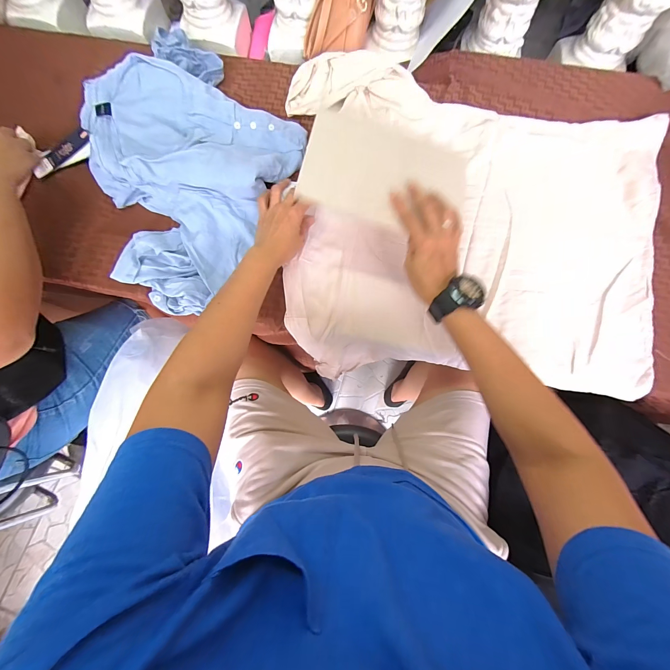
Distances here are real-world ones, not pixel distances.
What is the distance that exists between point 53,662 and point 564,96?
0.937 metres

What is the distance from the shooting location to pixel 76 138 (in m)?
0.549

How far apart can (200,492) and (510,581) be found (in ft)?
0.841

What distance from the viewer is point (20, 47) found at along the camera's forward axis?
1.892 ft

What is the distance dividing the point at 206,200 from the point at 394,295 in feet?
1.179

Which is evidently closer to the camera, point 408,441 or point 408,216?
point 408,216

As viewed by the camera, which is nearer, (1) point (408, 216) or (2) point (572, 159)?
(1) point (408, 216)

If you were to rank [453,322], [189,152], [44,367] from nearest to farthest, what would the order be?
[453,322], [189,152], [44,367]

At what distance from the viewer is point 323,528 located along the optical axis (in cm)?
27.9

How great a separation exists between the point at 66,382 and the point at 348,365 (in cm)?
57.4

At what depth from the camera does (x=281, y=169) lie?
0.518 m

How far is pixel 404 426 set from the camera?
57.2 cm

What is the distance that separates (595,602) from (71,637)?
0.311 meters

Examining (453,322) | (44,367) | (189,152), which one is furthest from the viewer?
(44,367)

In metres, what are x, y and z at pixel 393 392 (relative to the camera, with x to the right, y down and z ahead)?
(0.198, 0.195, 0.990)

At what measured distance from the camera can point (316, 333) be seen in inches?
19.56

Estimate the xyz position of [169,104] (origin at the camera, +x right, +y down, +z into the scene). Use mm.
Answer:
(-299, -415, 529)

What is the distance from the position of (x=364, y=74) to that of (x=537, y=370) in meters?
0.632

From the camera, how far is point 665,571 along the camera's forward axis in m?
0.192

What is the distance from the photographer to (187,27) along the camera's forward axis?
63.5cm

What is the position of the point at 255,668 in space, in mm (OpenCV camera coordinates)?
(-49, 206, 181)

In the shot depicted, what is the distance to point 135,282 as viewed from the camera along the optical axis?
47.9cm
